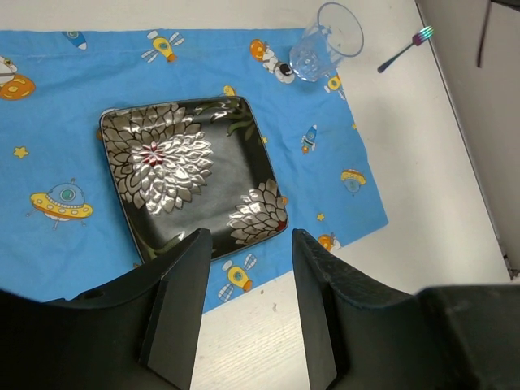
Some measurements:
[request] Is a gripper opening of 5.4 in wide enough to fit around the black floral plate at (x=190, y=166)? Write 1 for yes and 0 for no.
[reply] 0
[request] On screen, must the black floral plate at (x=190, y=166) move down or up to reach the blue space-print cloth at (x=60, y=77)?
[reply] Up.
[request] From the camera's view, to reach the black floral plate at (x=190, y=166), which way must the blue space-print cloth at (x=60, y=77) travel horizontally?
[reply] Right.
